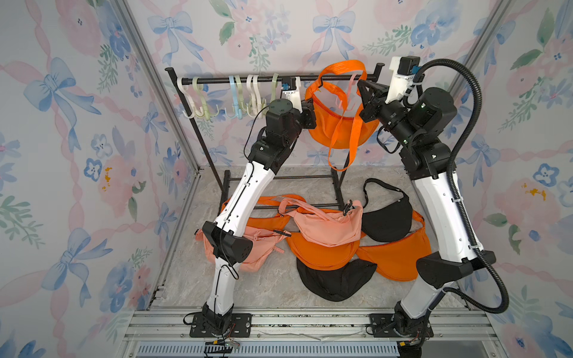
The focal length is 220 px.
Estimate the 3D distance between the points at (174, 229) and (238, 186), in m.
0.692
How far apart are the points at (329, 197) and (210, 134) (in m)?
0.670
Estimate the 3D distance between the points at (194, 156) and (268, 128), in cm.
82.2
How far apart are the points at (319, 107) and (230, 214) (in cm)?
44.1
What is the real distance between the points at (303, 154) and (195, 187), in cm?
60.3
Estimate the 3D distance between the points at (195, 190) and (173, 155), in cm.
20.5
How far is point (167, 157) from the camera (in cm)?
100.7
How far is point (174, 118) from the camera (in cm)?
100.4
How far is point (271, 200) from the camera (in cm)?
110.9
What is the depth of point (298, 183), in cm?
117.4
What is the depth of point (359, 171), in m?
1.231
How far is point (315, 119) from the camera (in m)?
0.635
